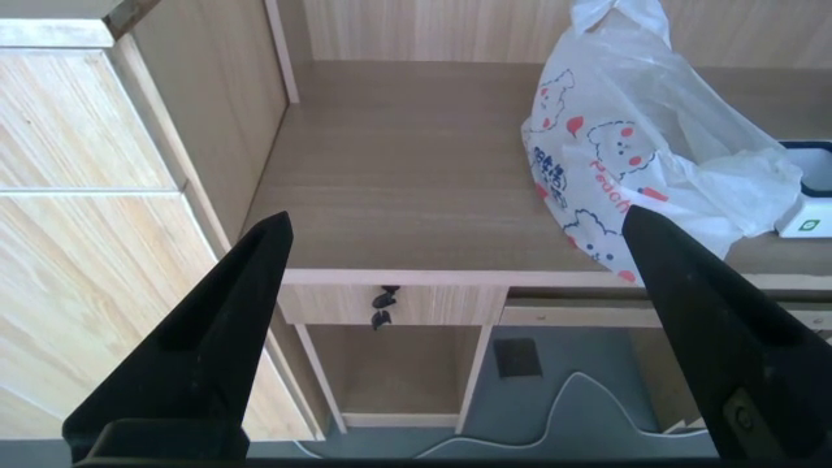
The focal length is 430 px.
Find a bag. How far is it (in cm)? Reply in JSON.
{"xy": [637, 141], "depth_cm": 39.4}
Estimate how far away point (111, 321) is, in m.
0.56
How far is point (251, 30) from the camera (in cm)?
49.4
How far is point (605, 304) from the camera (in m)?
0.54
